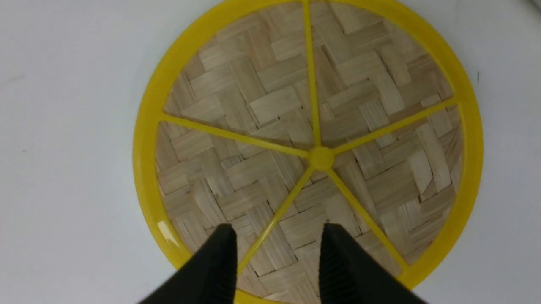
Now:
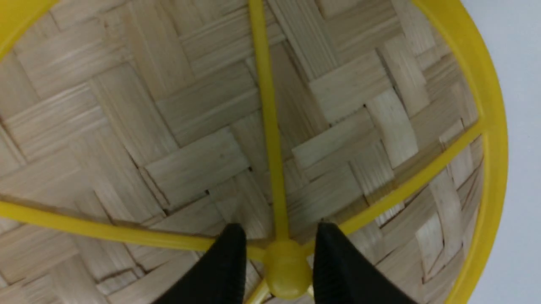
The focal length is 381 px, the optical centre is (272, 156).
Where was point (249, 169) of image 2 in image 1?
[301, 107]
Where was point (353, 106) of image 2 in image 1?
[361, 78]
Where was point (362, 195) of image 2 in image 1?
[366, 127]
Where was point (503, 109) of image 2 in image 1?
[467, 88]
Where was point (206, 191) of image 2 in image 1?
[278, 117]
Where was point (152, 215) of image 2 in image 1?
[250, 128]
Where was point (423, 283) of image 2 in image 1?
[420, 201]
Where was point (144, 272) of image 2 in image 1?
[243, 159]
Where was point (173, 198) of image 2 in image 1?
[261, 120]
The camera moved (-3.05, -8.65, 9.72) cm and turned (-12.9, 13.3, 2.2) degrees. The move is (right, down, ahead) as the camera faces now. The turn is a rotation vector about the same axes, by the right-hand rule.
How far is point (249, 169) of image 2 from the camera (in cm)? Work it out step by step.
Match in image 1: (301, 107)
Lens distortion: small
Corrected for the turn = (301, 107) rotated by (12.9, -13.3, -2.2) degrees = (207, 15)
Disparity in y = 15 − 169 = -154 px
Pixels from centre = 15 − 156 = -141 px
Depth = (focal length × move down − pixels from centre × move ahead) ÷ disparity = (381 × (-8.65) − (-141) × 9.72) ÷ (-154) = (-3295.65 − (-1370.52)) ÷ (-154) = -1925.13 ÷ (-154) = 12.5 cm
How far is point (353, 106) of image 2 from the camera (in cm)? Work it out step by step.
Match in image 1: (361, 78)
Lens distortion: small
Corrected for the turn = (361, 78) rotated by (12.9, -13.3, -2.2) degrees = (269, -16)
Disparity in y = -16 − 106 = -122 px
Pixels from centre = -16 − 156 = -172 px
Depth = (focal length × move down − pixels from centre × move ahead) ÷ disparity = (381 × (-8.65) − (-172) × 9.72) ÷ (-122) = (-3295.65 − (-1671.84)) ÷ (-122) = -1623.81 ÷ (-122) = 13.3 cm
